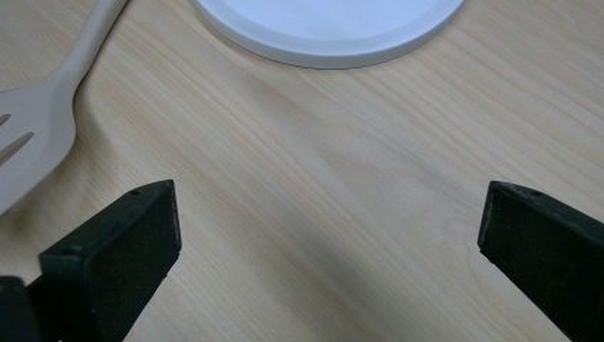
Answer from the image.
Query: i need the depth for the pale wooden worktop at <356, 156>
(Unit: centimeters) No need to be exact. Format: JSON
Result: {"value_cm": 18}
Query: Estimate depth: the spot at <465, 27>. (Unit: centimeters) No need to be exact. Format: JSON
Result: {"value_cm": 20}
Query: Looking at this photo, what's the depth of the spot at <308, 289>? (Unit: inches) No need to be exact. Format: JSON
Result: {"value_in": 6}
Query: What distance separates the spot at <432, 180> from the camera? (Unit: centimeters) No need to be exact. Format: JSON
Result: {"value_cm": 17}
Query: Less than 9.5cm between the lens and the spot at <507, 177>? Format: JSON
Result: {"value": false}
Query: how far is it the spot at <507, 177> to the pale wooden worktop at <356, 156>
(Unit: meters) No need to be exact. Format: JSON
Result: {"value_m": 0.09}
